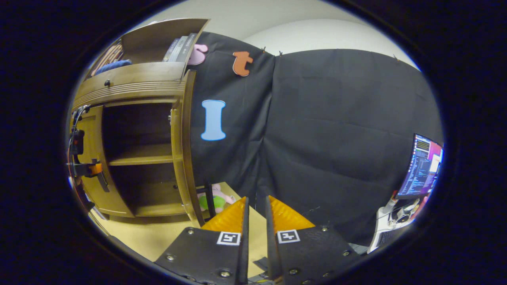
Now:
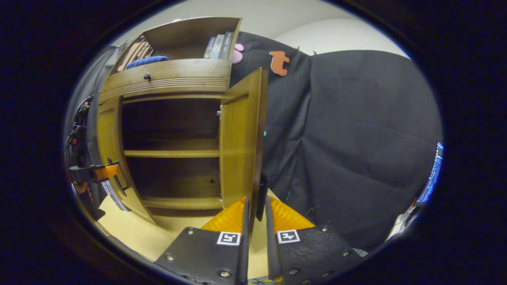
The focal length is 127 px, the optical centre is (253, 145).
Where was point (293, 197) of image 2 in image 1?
[261, 197]
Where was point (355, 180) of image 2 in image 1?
[321, 177]
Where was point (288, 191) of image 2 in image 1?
[255, 192]
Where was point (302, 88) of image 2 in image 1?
[263, 88]
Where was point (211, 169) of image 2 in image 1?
[172, 175]
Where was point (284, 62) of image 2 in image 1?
[247, 63]
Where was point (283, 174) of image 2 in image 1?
[247, 175]
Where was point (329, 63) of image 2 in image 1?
[294, 62]
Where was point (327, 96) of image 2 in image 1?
[288, 96]
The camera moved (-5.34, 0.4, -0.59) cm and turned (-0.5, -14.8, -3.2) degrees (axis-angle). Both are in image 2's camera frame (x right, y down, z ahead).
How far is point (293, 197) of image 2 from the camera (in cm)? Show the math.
In image 1: (261, 197)
Lens distortion: too large to triangulate
Depth ≈ 118.7 cm
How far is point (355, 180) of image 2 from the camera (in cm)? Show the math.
In image 1: (321, 177)
Lens distortion: too large to triangulate
Depth ≈ 56.5 cm
